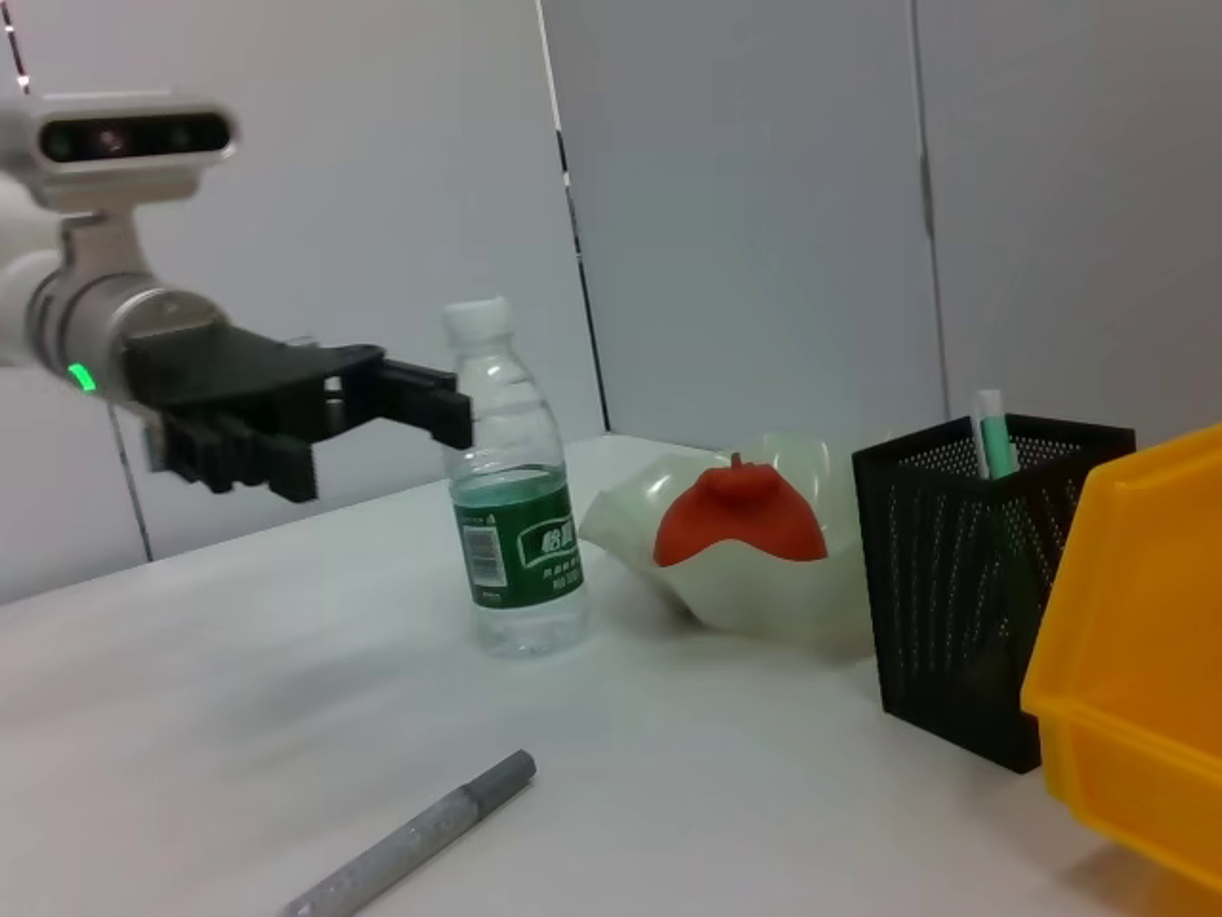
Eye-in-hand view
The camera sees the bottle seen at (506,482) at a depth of 558mm.
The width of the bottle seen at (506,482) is 57mm.
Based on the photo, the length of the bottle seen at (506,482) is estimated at 176mm.
